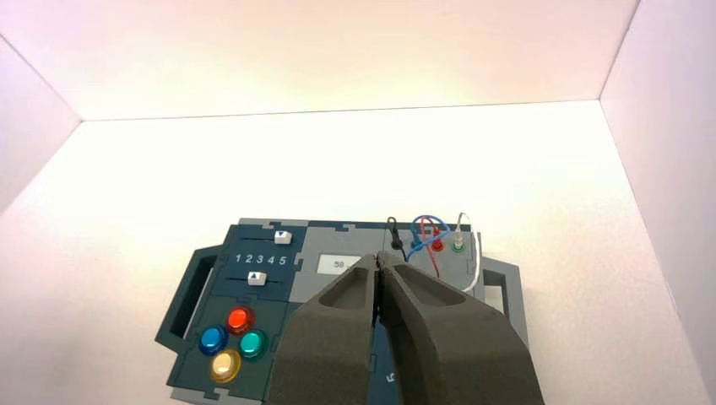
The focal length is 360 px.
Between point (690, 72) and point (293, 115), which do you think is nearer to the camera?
point (690, 72)

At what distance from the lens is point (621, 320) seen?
15.56 inches

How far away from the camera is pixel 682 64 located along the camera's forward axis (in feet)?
1.258

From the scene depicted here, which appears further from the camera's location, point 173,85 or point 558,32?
point 173,85

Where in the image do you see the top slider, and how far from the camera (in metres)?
[282,237], 0.425 metres

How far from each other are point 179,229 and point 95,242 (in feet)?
0.514

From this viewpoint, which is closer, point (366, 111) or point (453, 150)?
point (453, 150)

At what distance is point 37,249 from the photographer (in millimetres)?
629

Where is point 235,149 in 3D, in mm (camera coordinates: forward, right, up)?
(686, -231, 103)

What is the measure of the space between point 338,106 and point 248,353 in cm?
47.7

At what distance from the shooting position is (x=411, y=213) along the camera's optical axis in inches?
20.86

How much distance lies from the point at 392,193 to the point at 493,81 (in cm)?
25.7

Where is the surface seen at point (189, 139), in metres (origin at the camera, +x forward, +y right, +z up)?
(0.731, -0.339, 0.131)

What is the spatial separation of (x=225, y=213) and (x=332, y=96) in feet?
0.946

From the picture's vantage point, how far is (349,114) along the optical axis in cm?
68.7

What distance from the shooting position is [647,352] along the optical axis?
0.373m

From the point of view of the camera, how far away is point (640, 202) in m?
0.465

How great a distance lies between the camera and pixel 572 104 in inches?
23.39
